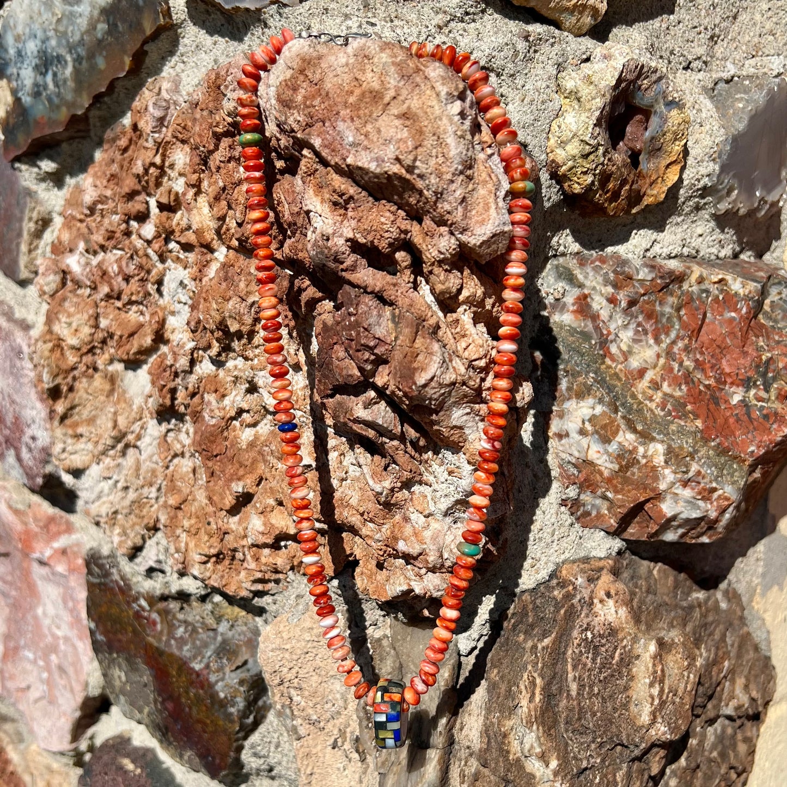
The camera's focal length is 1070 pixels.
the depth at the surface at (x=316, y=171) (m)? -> That's 0.342 metres.
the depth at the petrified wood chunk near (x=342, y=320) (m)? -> That's 0.350 metres.
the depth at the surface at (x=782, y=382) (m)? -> That's 0.380 metres.
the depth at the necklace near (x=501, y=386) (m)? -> That's 0.336 metres.
